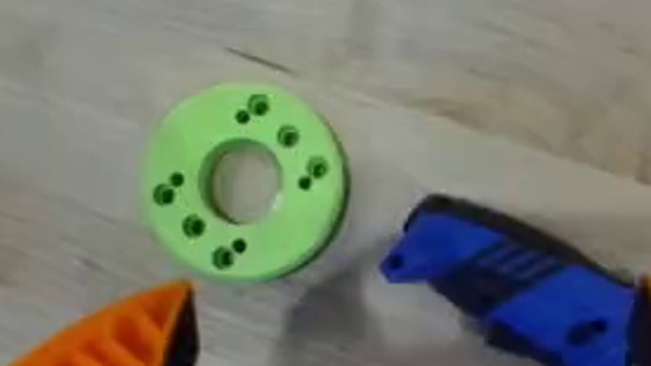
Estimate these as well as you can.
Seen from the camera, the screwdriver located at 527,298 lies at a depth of 0.348 m.
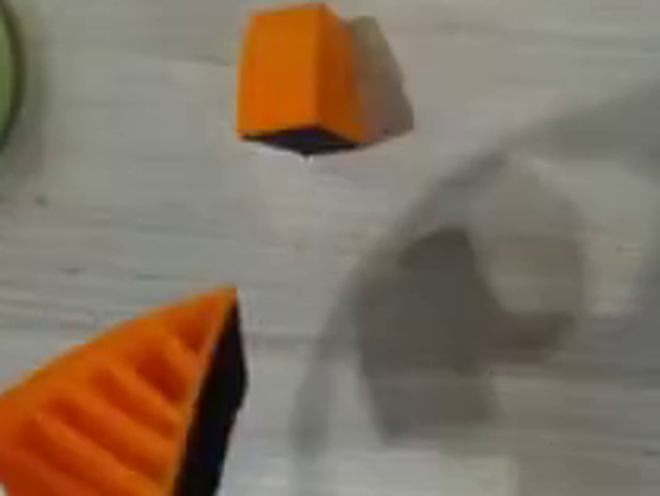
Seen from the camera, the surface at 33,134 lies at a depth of 0.387 m.
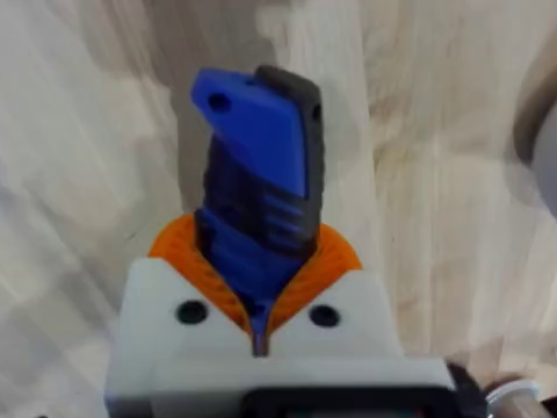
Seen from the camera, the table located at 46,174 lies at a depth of 0.257 m.
